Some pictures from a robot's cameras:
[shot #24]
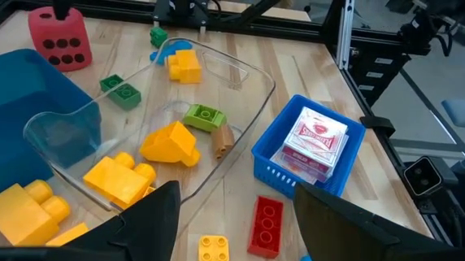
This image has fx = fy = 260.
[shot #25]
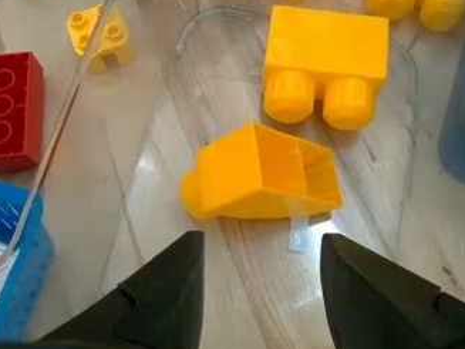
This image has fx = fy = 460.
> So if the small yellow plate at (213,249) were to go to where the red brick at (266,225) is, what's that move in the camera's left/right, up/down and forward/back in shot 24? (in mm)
Right 60mm, up 18mm and forward 27mm
